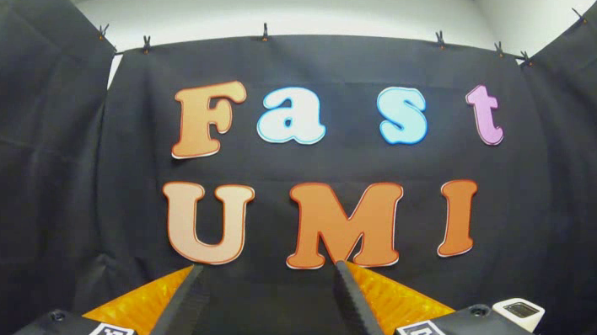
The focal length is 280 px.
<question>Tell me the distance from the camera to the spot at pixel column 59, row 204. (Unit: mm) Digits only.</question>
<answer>546</answer>
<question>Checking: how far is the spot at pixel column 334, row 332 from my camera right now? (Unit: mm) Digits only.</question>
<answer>748</answer>
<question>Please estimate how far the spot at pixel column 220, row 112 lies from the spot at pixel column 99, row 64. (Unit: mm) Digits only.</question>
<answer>534</answer>
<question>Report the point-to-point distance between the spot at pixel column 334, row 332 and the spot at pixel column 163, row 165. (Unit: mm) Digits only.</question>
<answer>876</answer>
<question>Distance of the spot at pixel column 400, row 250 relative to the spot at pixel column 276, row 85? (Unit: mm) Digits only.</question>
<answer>759</answer>
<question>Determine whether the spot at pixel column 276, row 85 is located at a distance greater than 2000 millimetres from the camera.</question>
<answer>No.</answer>
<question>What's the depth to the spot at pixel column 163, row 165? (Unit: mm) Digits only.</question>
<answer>837</answer>
